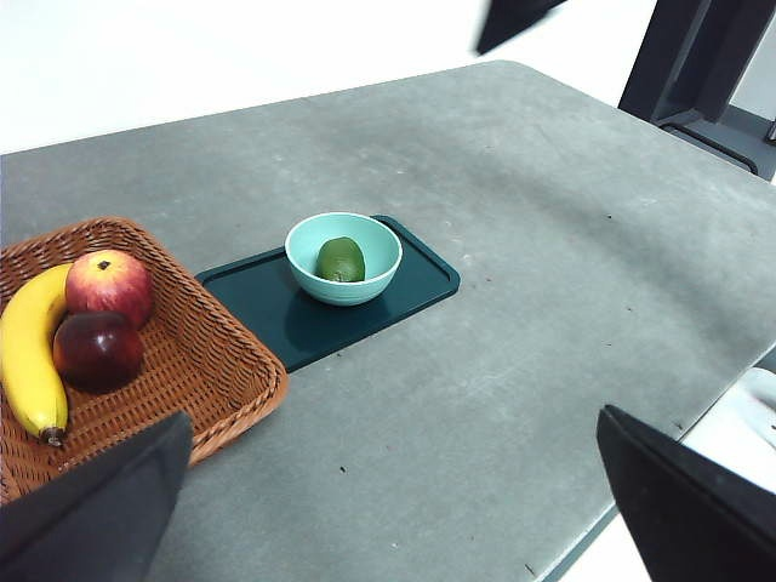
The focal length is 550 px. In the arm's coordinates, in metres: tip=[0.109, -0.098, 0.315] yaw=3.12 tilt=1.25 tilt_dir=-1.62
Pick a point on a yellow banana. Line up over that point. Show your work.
Yellow banana: at (30, 352)
Spot straight below the gripper: below the picture
Error right in the picture ≈ -0.264 m
Error up in the picture ≈ 0.226 m
Picture right, in the arm's axes = (cos(yaw), sin(yaw)) = (cos(3.12), sin(3.12)) = (-1.000, 0.022)
Picture up, in the arm's axes = (-sin(yaw), cos(yaw)) = (-0.022, -1.000)
Move = error right × picture right + error up × picture up = -0.264 × (-1.000, 0.022) + 0.226 × (-0.022, -1.000) = (0.259, -0.232) m
Target = tip + move = (0.109, -0.098) + (0.259, -0.232) = (0.368, -0.330) m
Length of the move = √(0.259² + (-0.232)²) = 0.348 m
Lined up already (within 0.02 m)? 0.348 ≥ 0.02, so no
